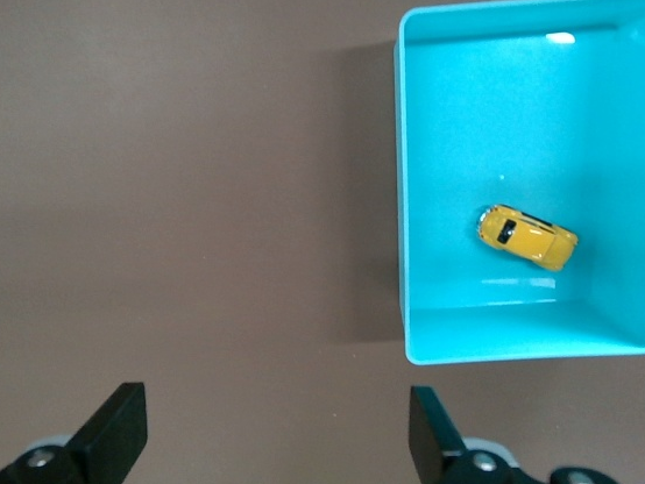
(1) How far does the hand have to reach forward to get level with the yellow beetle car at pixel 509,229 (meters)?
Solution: 0.314 m
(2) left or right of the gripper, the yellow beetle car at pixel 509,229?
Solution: right
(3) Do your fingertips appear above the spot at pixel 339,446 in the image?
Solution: yes
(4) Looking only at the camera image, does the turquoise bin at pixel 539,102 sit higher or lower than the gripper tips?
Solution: higher
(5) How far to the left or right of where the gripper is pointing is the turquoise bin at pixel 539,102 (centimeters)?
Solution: 25.2 cm to the right
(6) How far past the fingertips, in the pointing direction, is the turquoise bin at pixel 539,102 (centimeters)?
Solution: 32.1 cm
